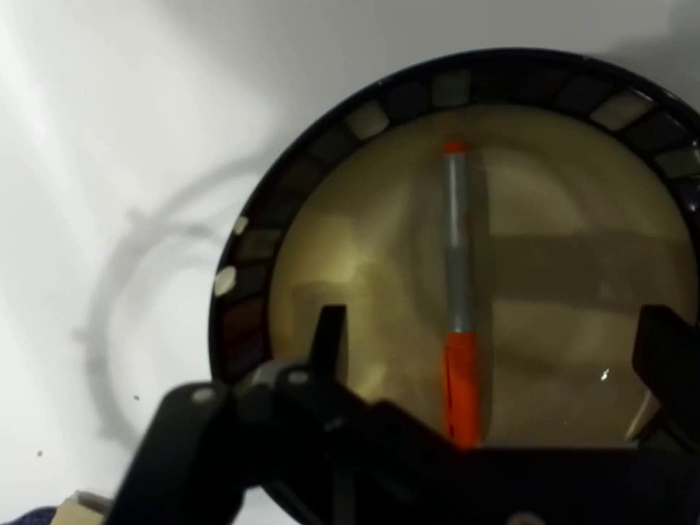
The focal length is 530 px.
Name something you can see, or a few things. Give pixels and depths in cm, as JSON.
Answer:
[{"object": "marker", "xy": [458, 292], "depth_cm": 22.4}, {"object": "bowl", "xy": [574, 277], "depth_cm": 22.4}]

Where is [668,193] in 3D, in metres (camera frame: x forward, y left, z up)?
(0.191, -0.118, 0.026)

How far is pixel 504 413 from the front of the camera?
0.242m

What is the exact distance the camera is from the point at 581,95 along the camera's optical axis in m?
0.170

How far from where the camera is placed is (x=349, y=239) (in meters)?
0.219

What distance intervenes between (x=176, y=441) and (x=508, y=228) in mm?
162

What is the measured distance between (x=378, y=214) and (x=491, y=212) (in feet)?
0.153

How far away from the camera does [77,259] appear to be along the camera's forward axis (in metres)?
0.236

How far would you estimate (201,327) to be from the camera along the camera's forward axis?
0.245 meters

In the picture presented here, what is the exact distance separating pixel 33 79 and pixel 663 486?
24.1 centimetres

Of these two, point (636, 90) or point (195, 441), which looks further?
point (636, 90)

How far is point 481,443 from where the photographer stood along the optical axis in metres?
0.245

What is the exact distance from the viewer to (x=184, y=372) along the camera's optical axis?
25.2 centimetres

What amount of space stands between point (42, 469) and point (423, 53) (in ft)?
0.857

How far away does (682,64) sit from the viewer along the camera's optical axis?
0.674ft

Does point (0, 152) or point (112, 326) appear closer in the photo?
point (0, 152)

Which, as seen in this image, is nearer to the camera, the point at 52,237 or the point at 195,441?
the point at 195,441

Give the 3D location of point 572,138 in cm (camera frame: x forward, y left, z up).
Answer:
(19.4, -8.2, 4.6)
